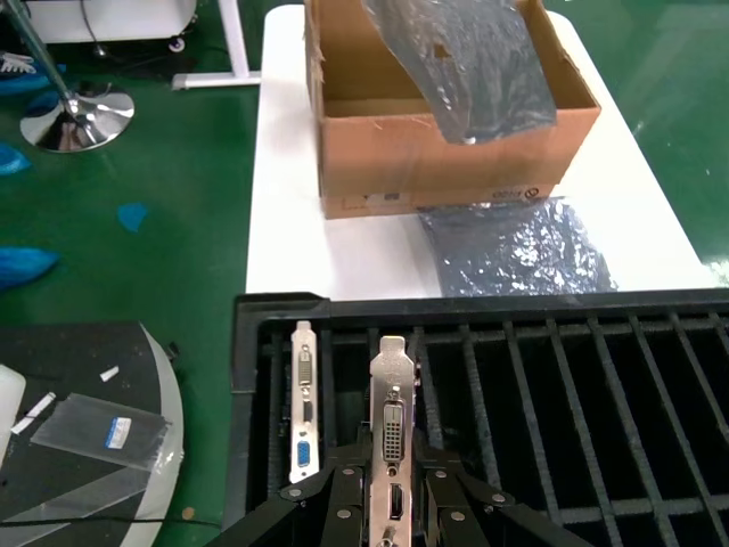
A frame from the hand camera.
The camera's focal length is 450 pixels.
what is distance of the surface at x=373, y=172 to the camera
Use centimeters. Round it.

52 cm.

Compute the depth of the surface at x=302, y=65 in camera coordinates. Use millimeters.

751 mm.

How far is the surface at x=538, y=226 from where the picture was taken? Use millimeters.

574 mm.

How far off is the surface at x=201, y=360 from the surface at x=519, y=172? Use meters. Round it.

0.95 m.

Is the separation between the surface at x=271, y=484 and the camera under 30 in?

Yes.

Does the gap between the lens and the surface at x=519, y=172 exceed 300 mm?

Yes.

